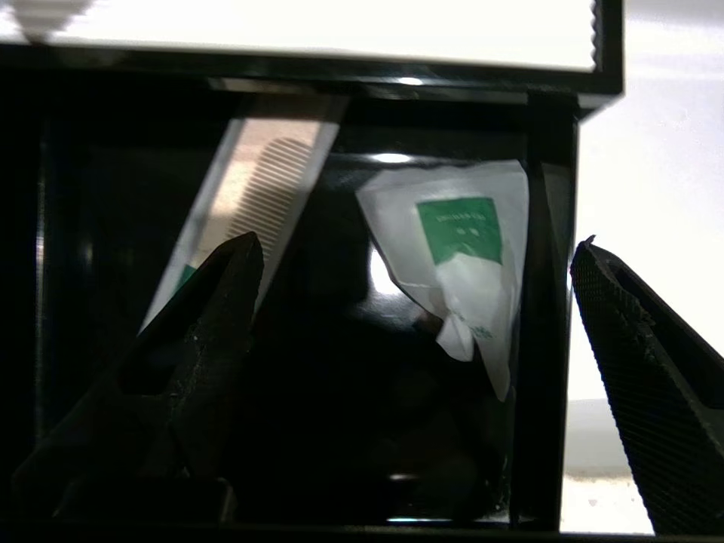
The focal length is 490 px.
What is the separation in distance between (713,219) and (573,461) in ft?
0.866

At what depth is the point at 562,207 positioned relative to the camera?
0.177 meters

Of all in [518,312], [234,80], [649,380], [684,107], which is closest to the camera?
[649,380]

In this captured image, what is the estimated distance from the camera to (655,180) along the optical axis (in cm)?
36.7

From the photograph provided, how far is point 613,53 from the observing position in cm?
15.3

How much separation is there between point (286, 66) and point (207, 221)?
2.91 inches

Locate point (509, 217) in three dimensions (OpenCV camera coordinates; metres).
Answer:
(0.057, -0.021, 0.185)

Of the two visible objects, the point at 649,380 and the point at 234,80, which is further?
the point at 234,80

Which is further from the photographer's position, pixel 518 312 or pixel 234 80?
pixel 518 312

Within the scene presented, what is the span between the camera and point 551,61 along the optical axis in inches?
5.93

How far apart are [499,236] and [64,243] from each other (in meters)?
0.171

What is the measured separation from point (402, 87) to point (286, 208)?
0.070 metres

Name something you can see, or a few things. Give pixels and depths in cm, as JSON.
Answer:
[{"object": "comb packet", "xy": [265, 181], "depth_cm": 19.4}, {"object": "green label", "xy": [459, 248], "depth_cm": 17.9}]

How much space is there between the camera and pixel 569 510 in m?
0.209

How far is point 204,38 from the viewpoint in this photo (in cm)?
14.5

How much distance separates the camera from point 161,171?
19.4cm

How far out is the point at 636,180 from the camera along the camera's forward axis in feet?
1.199

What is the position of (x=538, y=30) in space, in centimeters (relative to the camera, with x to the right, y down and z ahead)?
(5.6, -7.6, 15.2)
